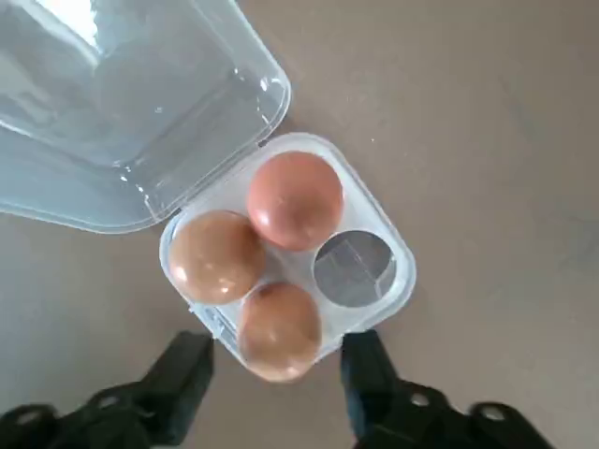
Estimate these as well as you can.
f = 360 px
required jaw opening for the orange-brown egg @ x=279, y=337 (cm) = 4
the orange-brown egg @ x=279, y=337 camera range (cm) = 15
